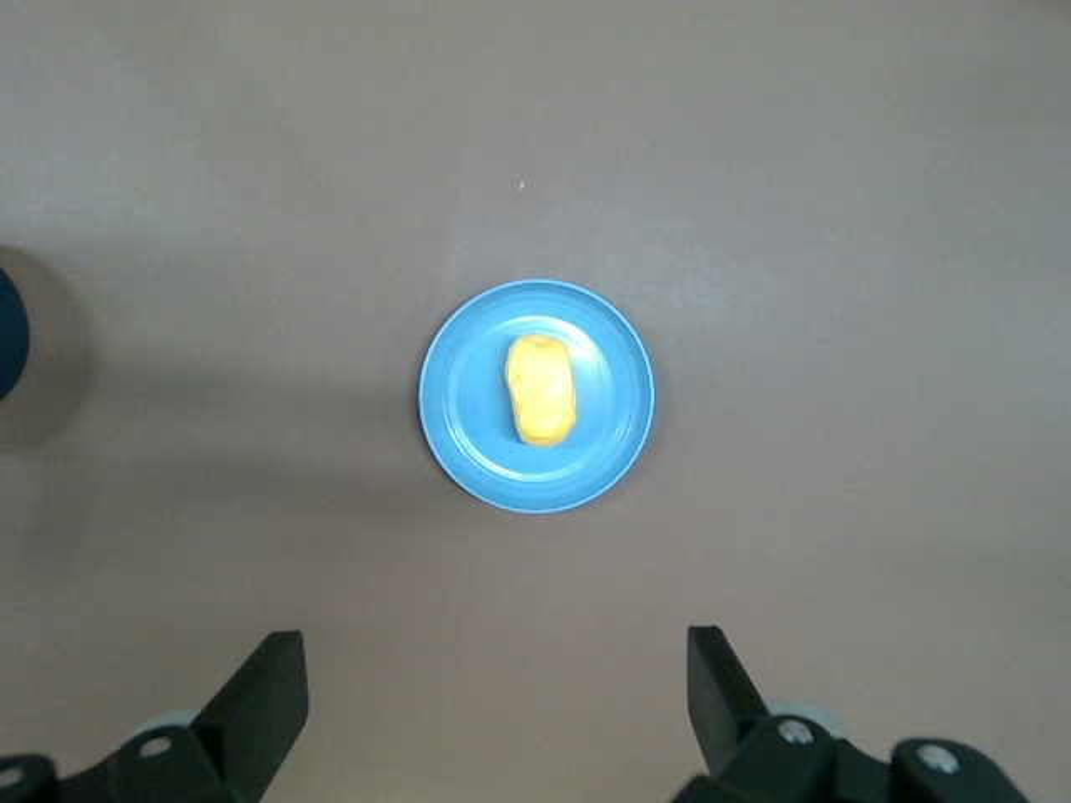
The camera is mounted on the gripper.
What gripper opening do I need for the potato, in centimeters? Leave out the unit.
5.2
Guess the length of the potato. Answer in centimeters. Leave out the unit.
9.1
